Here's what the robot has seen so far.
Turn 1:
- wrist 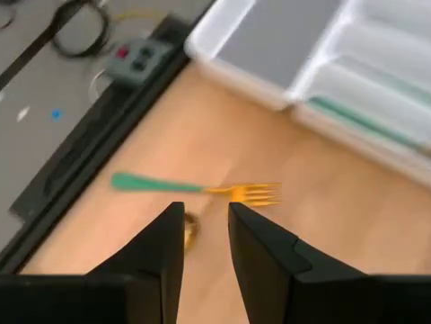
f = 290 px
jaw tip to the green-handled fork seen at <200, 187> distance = 18.3 cm
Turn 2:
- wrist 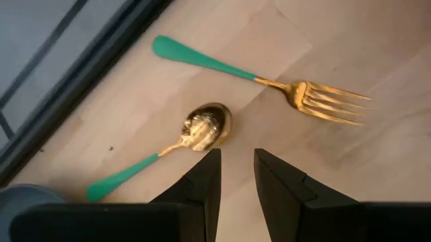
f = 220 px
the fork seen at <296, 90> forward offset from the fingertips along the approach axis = 5.9 cm
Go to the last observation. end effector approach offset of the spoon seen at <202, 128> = 6.1 cm
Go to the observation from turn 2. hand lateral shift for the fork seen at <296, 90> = right by 4.6 cm
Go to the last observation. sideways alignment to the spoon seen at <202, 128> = left by 2.2 cm
